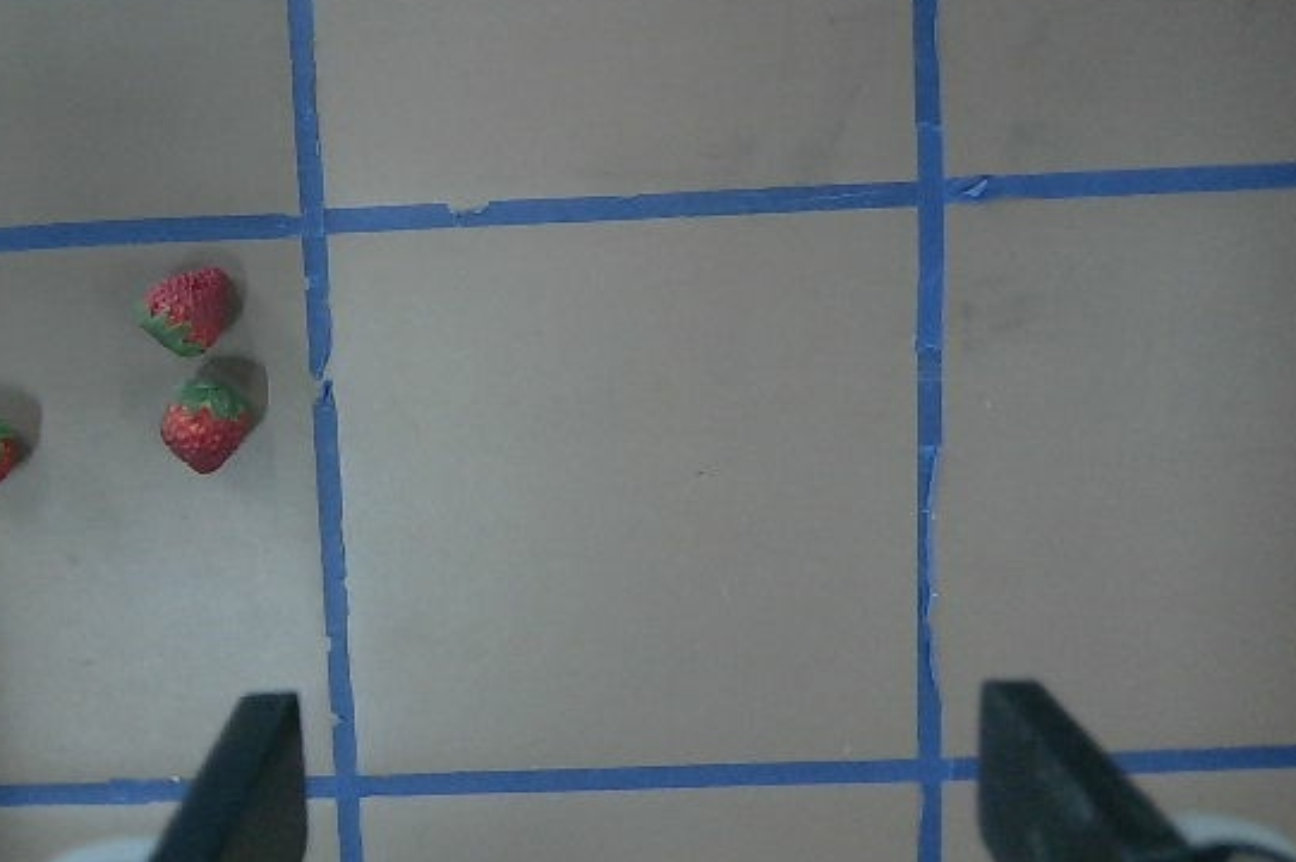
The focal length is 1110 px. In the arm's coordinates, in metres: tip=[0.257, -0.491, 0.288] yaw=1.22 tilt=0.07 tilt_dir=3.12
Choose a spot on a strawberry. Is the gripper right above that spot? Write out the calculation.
Strawberry: pixel (188, 310)
Spot straight below the gripper: (605, 431)
Gap right in the image ≈ -0.155 m
Gap up in the image ≈ 0.054 m
Image right, in the arm's axes = (cos(yaw), sin(yaw)) = (cos(1.22), sin(1.22)) = (0.344, 0.939)
Image up, in the arm's axes = (-sin(yaw), cos(yaw)) = (-0.939, 0.344)
Move = gap right × image right + gap up × image up = -0.155 × (0.344, 0.939) + 0.054 × (-0.939, 0.344) = (-0.104, -0.127) m
New position = tip + move = (0.257, -0.491) + (-0.104, -0.127) = (0.153, -0.618) m
Distance to move = √((-0.104)² + (-0.127)²) = 0.164 m
Lined up (within 0.02 m)? 0.164 ≥ 0.02, so no
